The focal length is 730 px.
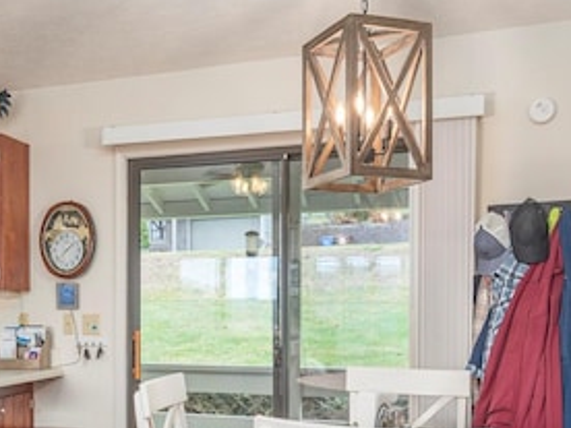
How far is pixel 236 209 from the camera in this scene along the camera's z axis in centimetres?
385

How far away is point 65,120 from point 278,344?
171 cm

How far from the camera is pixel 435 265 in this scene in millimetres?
3468

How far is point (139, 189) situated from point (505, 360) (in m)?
2.00

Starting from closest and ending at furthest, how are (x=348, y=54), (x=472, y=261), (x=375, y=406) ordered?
1. (x=348, y=54)
2. (x=375, y=406)
3. (x=472, y=261)

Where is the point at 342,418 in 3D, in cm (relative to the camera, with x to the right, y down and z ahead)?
(28, 104, 369)

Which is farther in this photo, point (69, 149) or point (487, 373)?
point (69, 149)

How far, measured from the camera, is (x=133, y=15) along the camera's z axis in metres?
3.46

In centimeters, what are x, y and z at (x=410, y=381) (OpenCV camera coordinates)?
(47, 66, 289)

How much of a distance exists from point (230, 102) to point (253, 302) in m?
1.04

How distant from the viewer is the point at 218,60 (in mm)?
3816

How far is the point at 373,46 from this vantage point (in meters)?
2.01

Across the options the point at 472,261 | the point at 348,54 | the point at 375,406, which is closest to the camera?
the point at 348,54

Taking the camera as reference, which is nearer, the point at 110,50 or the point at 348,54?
the point at 348,54

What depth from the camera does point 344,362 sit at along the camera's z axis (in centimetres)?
365

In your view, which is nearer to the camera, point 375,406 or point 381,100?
point 381,100

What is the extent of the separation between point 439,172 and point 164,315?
61.0 inches

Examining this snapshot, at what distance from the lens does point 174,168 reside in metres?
3.90

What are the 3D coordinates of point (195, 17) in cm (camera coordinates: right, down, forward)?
(-43, -90, 349)

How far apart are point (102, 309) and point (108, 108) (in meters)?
1.09

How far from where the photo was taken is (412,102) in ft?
10.9

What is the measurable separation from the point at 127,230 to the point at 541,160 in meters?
1.99

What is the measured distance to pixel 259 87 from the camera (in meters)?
3.81
